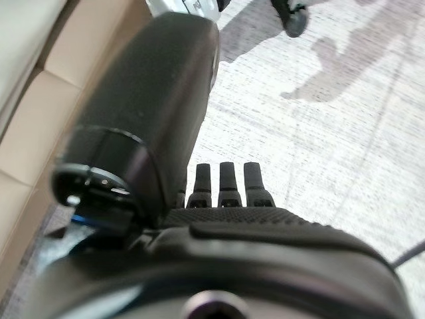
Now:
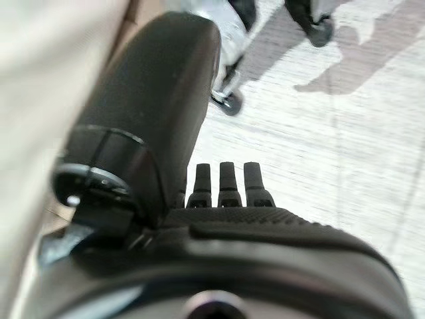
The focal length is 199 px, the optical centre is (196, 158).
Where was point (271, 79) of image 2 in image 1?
[244, 61]
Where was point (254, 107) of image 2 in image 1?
[225, 87]
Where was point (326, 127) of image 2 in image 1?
[287, 116]
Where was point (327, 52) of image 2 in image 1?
[298, 44]
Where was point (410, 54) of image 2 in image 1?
[370, 59]
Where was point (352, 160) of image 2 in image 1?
[304, 150]
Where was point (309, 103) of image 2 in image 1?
[276, 91]
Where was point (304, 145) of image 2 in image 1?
[265, 131]
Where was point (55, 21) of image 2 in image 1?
out of view
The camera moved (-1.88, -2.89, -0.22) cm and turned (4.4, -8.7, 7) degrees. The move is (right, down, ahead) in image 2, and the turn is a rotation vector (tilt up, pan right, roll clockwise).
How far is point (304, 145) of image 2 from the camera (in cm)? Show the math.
Same point in image 1: (265, 131)
Lens distortion: small
With the camera's turn undone = (265, 131) rotated by (-4.4, 8.7, -7) degrees = (297, 135)
Parallax in y = 135 − 145 = -10 px
Pixels from centre = 135 − 158 = -23 px
Depth = (focal length × move down − pixels from centre × move ahead) ÷ parallax = (199 × (-2.89) − (-23) × (-0.22)) ÷ (-10) = (-575.11 − 5.06) ÷ (-10) = -580.17 ÷ (-10) = 58.0 cm
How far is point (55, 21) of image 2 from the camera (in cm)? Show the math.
Same point in image 1: out of view, so can't triangulate
Depth by eye ≈ 29.5 cm
